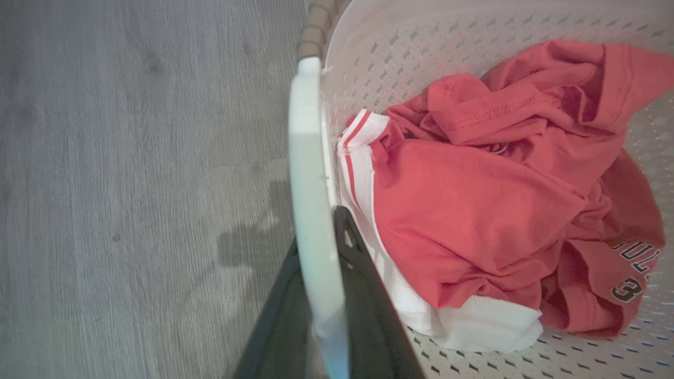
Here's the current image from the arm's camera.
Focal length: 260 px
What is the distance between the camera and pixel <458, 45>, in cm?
16.1 centimeters
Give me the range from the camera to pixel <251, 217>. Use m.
0.365 meters
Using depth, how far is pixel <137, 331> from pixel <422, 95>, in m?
0.445 meters
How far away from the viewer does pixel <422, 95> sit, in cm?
18.8 centimeters
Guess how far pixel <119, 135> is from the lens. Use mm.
360 millimeters
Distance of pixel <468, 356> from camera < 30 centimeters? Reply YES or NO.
YES
